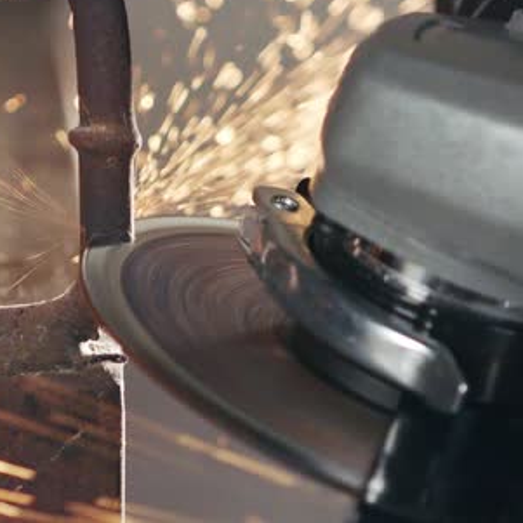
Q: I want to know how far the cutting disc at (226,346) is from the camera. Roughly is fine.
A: The cutting disc at (226,346) sits 0.46 m from the camera.
